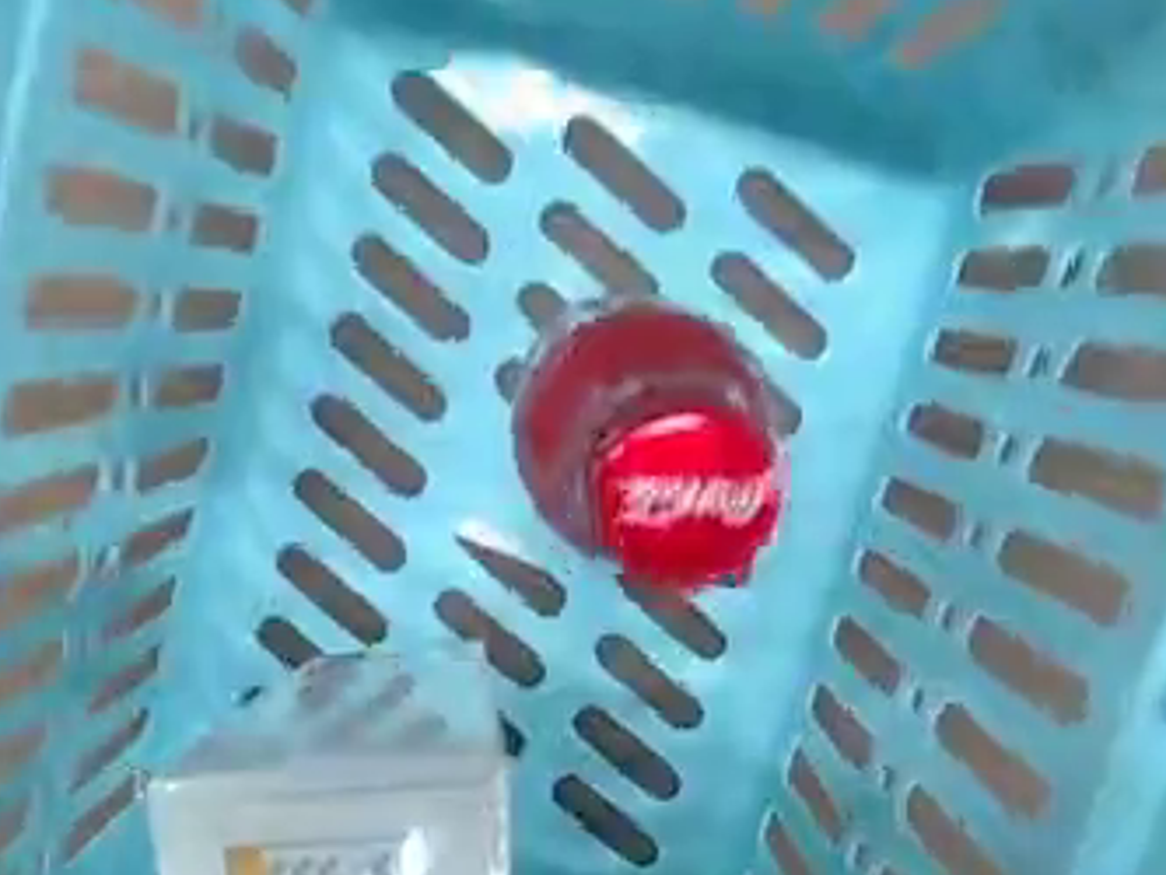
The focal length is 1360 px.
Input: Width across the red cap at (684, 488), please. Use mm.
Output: 27
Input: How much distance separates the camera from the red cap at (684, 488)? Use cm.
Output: 19.0
